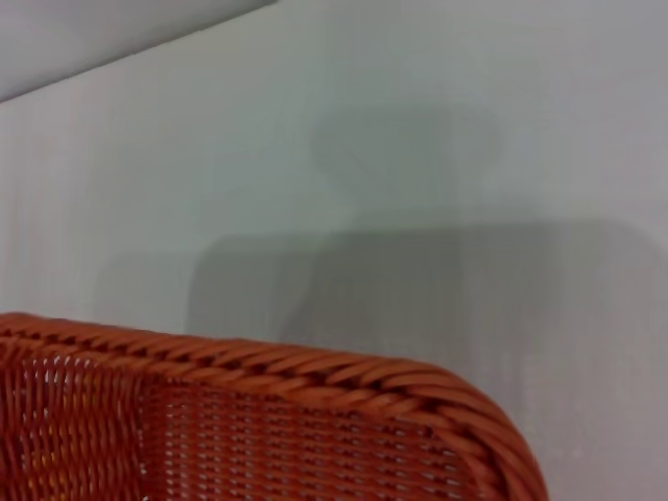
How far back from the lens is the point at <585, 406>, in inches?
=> 11.4 inches
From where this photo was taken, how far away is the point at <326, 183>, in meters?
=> 0.384 meters
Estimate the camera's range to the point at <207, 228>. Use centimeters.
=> 43.4 centimeters
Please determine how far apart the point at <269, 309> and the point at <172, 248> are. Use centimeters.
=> 10.1 centimeters
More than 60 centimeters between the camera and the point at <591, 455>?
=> no
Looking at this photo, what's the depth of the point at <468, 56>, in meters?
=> 0.345 meters
